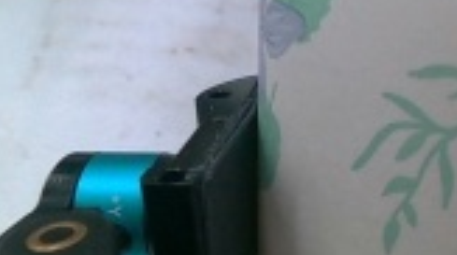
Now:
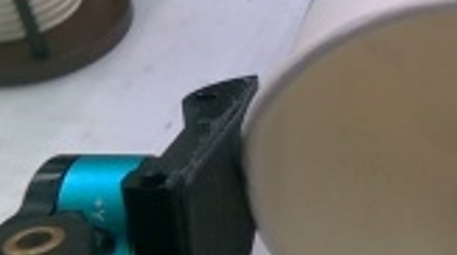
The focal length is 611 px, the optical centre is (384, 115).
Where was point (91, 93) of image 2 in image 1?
out of view
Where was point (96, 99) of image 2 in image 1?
out of view
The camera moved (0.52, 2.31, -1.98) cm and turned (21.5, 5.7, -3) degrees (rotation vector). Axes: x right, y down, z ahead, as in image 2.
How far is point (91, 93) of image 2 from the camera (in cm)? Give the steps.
Same point in image 1: out of view, so can't triangulate
Estimated depth: about 29.6 cm
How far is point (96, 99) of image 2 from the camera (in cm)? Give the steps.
Same point in image 1: out of view, so can't triangulate
Estimated depth: about 29.3 cm
